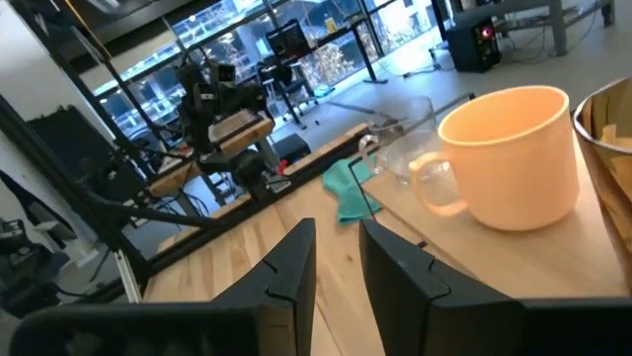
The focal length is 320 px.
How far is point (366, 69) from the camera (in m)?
4.962
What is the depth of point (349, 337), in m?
0.416
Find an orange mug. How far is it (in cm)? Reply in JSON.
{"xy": [520, 177], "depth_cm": 21.7}
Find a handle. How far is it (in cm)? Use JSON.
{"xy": [444, 211], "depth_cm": 27.7}
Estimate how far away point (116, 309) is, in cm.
3.4
